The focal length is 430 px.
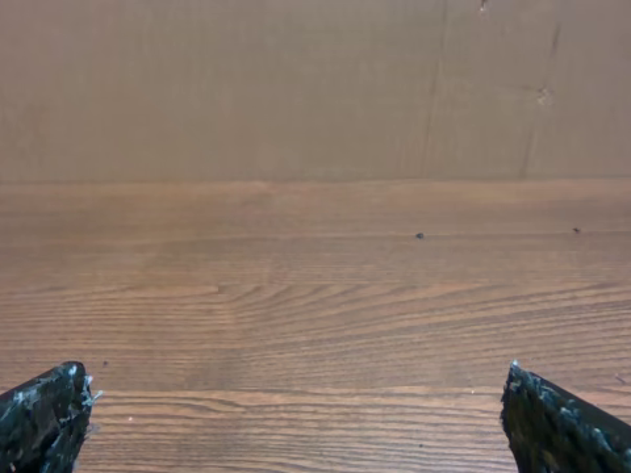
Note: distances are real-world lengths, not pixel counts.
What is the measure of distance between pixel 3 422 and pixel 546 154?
0.685 metres

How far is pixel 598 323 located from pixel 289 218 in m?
0.329

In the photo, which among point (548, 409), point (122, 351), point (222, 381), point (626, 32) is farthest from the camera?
point (626, 32)

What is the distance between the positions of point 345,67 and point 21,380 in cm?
48.4

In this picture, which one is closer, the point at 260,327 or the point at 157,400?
the point at 157,400

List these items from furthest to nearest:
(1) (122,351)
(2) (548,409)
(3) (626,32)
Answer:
(3) (626,32), (1) (122,351), (2) (548,409)

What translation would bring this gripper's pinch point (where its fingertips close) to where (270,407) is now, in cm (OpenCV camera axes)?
(-2.7, 8.3, 19.4)

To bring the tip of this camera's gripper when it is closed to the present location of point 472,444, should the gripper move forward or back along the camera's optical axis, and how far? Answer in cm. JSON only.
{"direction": "forward", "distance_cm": 17.1}

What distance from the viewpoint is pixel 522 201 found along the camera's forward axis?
1.836 ft

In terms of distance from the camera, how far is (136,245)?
1.549 ft

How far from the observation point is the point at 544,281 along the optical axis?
41.1 cm

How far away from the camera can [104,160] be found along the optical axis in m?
0.612

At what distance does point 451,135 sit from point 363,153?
0.124 m

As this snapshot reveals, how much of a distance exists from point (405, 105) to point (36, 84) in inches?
19.62

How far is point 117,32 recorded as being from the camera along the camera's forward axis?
53.1 centimetres

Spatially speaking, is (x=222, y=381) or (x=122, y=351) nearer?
(x=222, y=381)

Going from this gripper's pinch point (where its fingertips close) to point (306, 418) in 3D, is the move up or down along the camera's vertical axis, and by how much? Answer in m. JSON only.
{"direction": "down", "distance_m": 0.087}

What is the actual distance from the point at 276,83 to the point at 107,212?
0.911ft

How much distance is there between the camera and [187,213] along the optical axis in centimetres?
53.8

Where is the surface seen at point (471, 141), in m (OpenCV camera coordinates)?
(0.219, -0.134, 0.606)

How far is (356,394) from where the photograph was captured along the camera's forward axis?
299 millimetres

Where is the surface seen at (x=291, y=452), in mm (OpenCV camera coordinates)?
(-15, 133, 262)

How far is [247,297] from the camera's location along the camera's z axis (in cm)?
39.2

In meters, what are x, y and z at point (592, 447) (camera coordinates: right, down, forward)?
(0.044, 0.034, 0.069)

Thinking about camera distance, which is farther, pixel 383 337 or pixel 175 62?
pixel 175 62

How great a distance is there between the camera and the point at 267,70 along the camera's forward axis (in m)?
0.557

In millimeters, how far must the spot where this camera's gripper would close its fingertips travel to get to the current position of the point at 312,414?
208
